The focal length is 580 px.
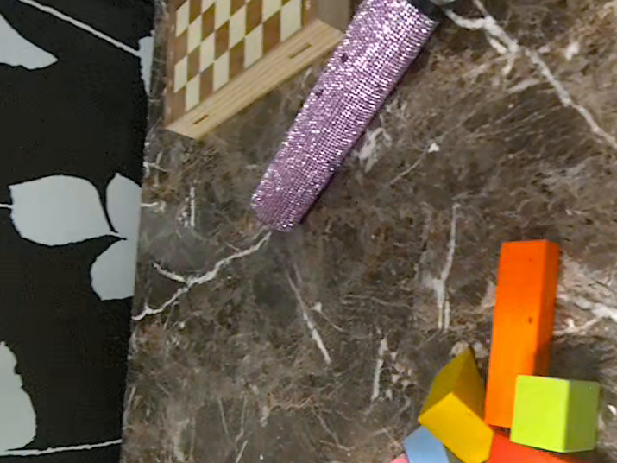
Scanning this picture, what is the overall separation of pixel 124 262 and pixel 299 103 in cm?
36.1

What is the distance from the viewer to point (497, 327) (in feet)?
0.925

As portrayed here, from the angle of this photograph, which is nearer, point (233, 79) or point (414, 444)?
point (414, 444)

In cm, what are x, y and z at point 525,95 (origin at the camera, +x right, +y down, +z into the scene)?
(11.9, -7.0, 31.4)

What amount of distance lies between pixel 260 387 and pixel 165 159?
30.3 centimetres

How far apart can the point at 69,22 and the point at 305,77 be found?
39.2 cm

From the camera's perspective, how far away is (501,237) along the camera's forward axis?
1.014 ft

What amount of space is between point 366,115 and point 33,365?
49.2 cm

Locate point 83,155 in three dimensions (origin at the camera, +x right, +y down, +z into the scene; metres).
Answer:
(-0.232, -0.068, 0.775)

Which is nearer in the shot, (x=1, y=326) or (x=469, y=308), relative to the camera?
(x=469, y=308)

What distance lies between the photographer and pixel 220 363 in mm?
545

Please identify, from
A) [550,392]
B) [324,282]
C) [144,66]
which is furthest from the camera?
[144,66]

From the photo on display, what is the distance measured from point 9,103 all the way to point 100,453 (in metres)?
0.357

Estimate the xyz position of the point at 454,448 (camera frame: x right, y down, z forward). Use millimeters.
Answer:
(76, 107, 292)

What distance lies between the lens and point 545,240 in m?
0.270

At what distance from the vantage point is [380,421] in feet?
1.189

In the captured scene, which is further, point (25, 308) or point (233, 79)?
point (25, 308)

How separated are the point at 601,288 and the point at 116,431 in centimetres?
63.4

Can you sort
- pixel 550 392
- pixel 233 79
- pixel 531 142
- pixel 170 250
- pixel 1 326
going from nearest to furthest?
pixel 550 392 < pixel 531 142 < pixel 233 79 < pixel 170 250 < pixel 1 326

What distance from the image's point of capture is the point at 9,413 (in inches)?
27.37

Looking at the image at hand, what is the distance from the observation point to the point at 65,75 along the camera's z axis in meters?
0.781

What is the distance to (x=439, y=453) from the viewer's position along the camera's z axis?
11.68 inches

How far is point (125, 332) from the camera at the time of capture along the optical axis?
765mm
